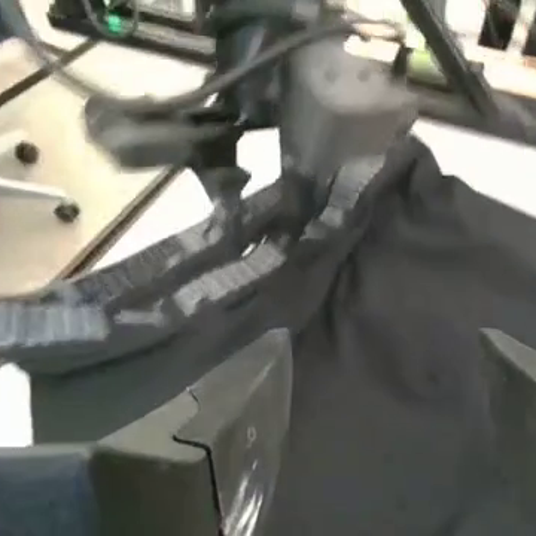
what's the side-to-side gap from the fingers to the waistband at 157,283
Centering the tool tip on the waistband at 157,283 calls for a sideways translation of 5.2 in left.

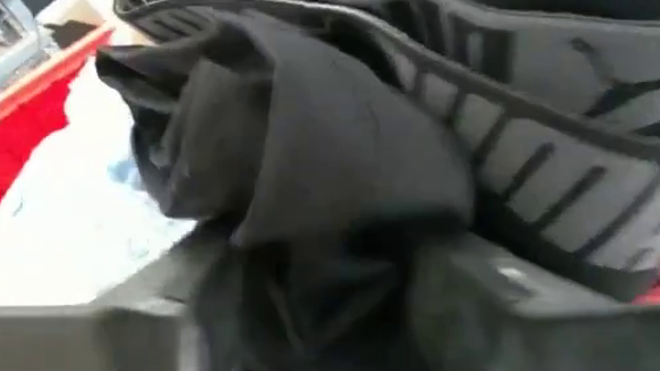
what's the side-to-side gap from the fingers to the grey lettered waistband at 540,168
Centering the tool tip on the grey lettered waistband at 540,168 calls for a sideways translation of 1.5 in right.

